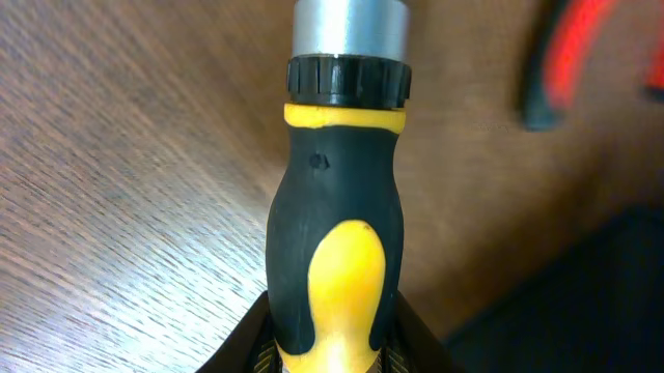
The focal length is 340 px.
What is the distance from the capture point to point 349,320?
69 millimetres

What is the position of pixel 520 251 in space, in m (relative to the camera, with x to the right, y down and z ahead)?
(0.091, 0.031, 0.162)

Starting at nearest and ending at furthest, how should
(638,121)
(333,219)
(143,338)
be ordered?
(333,219) < (143,338) < (638,121)

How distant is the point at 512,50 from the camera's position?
11.0cm

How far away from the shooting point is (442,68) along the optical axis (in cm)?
10.6

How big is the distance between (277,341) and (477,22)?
0.348 ft

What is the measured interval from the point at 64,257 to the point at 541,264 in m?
0.201

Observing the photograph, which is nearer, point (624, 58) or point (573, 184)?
point (624, 58)

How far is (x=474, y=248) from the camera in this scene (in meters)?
0.151

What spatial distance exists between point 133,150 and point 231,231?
0.125 ft

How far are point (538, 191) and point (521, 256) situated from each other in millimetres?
37

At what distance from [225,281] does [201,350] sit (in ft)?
0.118

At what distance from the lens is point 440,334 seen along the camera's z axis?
0.571 ft

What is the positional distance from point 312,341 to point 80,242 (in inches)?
3.03

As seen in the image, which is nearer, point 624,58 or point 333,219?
point 333,219

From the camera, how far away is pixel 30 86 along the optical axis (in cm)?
7.8

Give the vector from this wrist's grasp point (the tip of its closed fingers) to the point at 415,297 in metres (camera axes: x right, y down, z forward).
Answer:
(0.039, 0.017, 0.059)

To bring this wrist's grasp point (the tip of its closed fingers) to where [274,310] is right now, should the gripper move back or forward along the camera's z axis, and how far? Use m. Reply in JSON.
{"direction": "back", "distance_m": 0.023}

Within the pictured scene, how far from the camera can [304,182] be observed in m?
0.065

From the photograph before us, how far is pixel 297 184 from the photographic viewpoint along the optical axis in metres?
0.066

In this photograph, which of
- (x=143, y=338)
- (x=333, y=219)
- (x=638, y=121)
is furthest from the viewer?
(x=638, y=121)

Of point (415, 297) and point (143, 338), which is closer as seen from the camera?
point (143, 338)

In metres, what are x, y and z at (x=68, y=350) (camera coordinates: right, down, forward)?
(-0.090, 0.056, 0.114)

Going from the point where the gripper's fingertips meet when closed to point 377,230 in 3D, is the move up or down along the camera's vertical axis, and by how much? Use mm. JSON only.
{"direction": "up", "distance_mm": 25}

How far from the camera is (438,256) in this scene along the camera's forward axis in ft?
0.479

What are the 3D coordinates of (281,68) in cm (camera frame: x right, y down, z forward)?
(-1.4, -3.3, 9.2)

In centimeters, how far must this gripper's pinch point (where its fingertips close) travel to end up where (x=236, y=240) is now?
4.0
